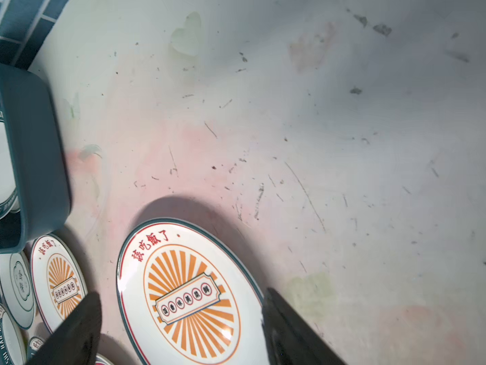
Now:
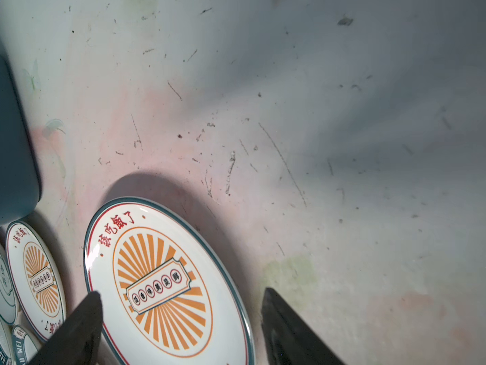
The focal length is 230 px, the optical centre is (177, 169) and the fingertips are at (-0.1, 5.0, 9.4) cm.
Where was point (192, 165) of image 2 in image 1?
[224, 193]
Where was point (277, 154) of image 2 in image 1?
[300, 187]
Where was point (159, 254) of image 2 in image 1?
[190, 269]
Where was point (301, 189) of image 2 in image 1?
[321, 217]
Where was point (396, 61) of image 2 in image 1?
[396, 124]
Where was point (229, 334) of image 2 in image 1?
[256, 342]
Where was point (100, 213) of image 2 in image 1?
[136, 231]
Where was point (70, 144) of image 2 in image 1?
[106, 167]
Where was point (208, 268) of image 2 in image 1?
[237, 282]
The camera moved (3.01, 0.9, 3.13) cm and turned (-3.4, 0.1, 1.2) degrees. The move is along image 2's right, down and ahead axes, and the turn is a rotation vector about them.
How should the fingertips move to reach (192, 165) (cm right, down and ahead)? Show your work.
In image 1: (224, 193)
Lens distortion: small
With the camera's turn undone = (224, 193) rotated by (3.4, -0.1, -1.2) degrees = (224, 178)
Parallax in x = 224 - 192 = 32 px
Pixels from centre = 224 - 177 = 47 px
Depth = (focal length * move right - pixels from centre * move ahead) / parallax = (230 * 3.01 - 47 * 3.13) / 32 = (692.3 - 147.11) / 32 = 545.19 / 32 = 17.0 cm
Right of the camera = (x - centre x) * depth / focal length = (192 - 177) * 17.0 / 230 = 1.1 cm
Down from the camera = (y - centre y) * depth / focal length = (165 - 169) * 17.0 / 230 = -0.3 cm
From the fingertips = (right, down, depth) - fingertips = (1.1, -0.3, 17.0) - (-0.1, 5.0, 9.4) = (1.2, -5.3, 7.6) cm
Between the fingers? no
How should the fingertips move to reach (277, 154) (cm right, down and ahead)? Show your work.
In image 1: (300, 187)
Lens distortion: small
With the camera's turn undone = (300, 187) rotated by (3.4, -0.1, -1.2) degrees = (299, 171)
Parallax in x = 299 - 277 = 22 px
Pixels from centre = 299 - 177 = 122 px
Depth = (focal length * move right - pixels from centre * move ahead) / parallax = (230 * 3.01 - 122 * 3.13) / 22 = (692.3 - 381.86) / 22 = 310.44 / 22 = 14.1 cm
Right of the camera = (x - centre x) * depth / focal length = (277 - 177) * 14.1 / 230 = 6.1 cm
Down from the camera = (y - centre y) * depth / focal length = (154 - 169) * 14.1 / 230 = -0.9 cm
From the fingertips = (right, down, depth) - fingertips = (6.1, -0.9, 14.1) - (-0.1, 5.0, 9.4) = (6.2, -5.9, 4.7) cm
Between the fingers? no
